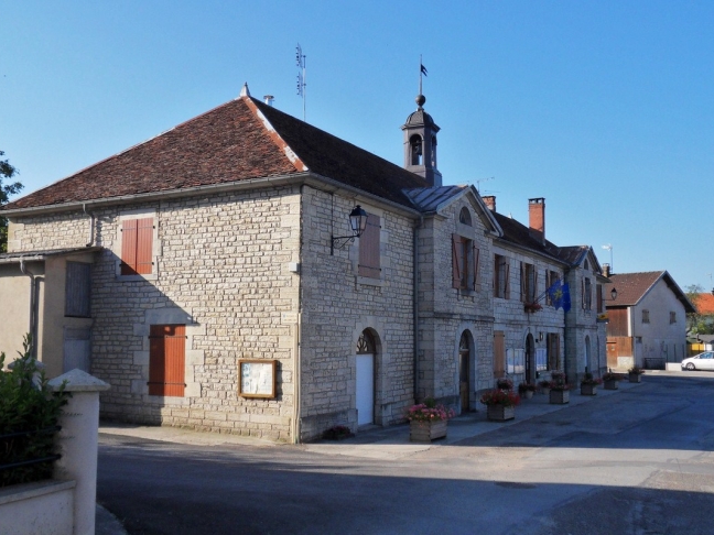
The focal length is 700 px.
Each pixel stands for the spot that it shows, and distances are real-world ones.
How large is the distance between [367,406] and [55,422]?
1034 centimetres

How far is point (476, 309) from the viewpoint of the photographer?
19.7 metres

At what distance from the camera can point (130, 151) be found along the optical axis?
17.6 m

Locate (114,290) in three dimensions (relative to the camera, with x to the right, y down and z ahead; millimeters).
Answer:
(-5436, 505, 15810)

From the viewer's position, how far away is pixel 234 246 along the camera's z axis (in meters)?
14.3

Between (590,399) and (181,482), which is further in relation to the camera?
(590,399)

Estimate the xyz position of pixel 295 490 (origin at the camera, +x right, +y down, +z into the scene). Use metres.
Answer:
(-0.75, 2.73, 8.62)

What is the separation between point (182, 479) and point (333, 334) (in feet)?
18.3

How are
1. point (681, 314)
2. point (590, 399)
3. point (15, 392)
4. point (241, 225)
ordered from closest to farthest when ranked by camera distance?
point (15, 392)
point (241, 225)
point (590, 399)
point (681, 314)

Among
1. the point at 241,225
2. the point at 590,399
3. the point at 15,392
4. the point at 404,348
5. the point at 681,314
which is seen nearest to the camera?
the point at 15,392

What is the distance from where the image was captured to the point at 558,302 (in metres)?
28.2

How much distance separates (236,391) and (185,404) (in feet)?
4.54

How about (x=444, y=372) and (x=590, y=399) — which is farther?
(x=590, y=399)

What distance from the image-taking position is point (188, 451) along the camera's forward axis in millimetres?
11949

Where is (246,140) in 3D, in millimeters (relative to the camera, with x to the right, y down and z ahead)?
(-2462, -2831, 15688)

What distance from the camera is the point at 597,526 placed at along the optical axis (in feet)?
24.3

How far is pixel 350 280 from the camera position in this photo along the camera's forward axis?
14.9 m

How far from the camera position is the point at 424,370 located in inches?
672

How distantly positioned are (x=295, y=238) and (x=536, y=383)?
1570 centimetres

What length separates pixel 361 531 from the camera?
692cm

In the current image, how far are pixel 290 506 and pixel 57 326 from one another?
30.2 ft

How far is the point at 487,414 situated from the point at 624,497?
8.67 m

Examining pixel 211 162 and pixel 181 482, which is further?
pixel 211 162
